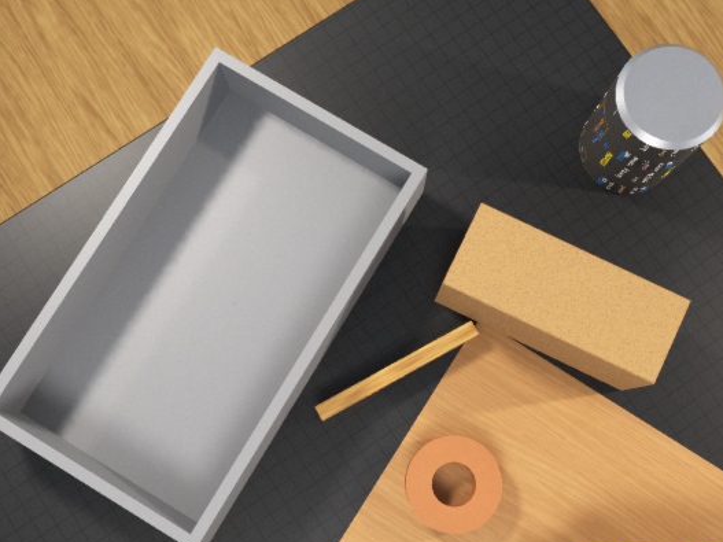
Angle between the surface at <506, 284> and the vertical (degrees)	90
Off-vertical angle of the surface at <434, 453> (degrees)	90
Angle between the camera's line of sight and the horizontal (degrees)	79
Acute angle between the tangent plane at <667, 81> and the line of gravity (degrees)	90
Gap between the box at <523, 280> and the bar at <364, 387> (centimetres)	0.4
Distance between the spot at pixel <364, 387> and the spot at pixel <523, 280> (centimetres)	14.2
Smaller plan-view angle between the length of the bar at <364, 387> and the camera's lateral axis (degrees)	29
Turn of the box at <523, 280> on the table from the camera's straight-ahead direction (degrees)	61
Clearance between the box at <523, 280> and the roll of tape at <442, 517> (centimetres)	8.3
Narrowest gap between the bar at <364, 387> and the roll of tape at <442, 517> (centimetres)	5.2
